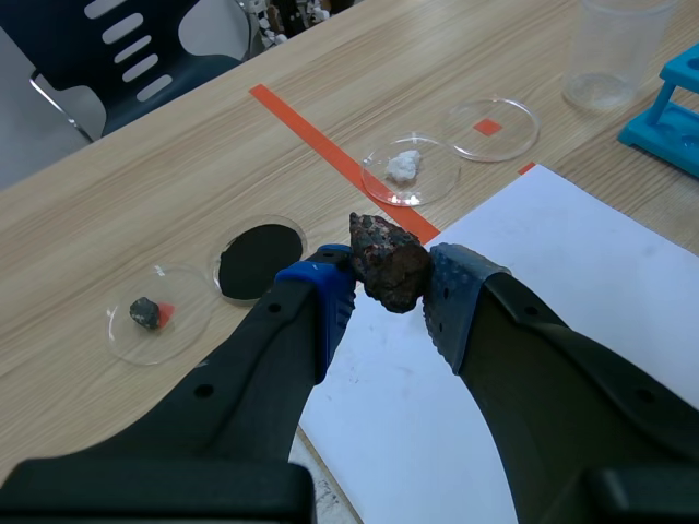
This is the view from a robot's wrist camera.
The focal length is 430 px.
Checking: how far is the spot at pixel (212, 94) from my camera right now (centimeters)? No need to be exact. 54 centimeters
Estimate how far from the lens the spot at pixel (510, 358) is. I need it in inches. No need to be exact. 4 inches
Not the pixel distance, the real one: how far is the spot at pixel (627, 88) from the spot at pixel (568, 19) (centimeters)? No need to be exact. 17 centimeters
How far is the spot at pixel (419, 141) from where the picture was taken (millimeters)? 430 millimeters
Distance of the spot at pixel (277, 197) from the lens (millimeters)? 417 millimeters
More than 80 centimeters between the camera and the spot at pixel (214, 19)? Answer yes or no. yes
